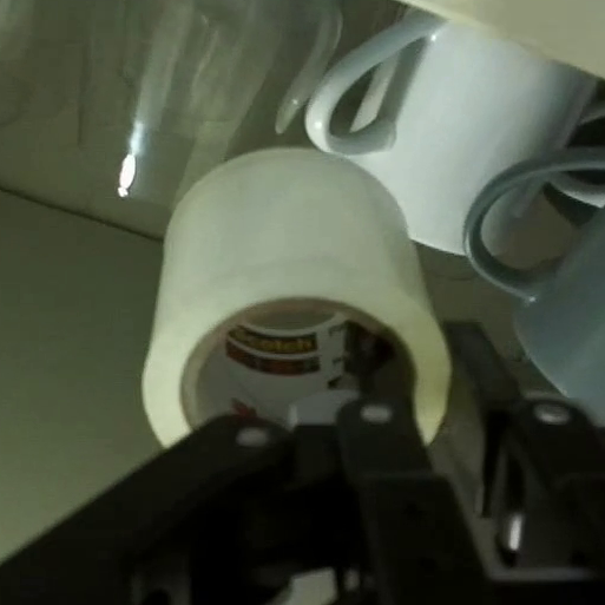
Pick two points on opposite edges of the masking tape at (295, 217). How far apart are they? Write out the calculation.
Physical size: about 5.2 cm
Edge pixels: (156, 298), (428, 294)
Size in the image = sqrt((428 - 156)^2 + (298 - 294)^2) = 272 px
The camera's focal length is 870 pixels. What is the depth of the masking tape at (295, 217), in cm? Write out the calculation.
Distance = focal length * physical size / size in the image = 870 * 5.2 / 272 = 16.6 cm
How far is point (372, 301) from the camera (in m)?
0.154
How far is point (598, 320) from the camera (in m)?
0.291
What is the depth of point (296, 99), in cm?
30.4
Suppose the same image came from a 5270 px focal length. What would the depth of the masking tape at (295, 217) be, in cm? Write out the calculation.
Distance = focal length * physical size / size in the image = 5270 * 5.2 / 272 = 100.8 cm
